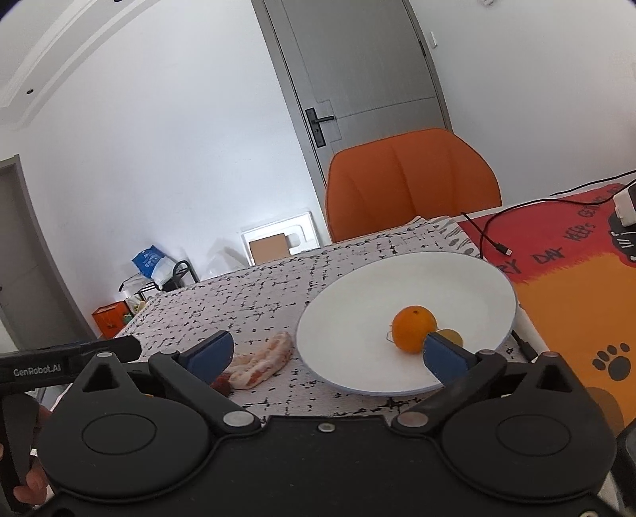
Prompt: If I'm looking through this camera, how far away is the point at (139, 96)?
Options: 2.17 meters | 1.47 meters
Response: 1.47 meters

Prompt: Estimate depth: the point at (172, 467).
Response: 0.04 meters

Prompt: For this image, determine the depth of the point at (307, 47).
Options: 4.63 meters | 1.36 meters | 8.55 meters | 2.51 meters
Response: 1.36 meters

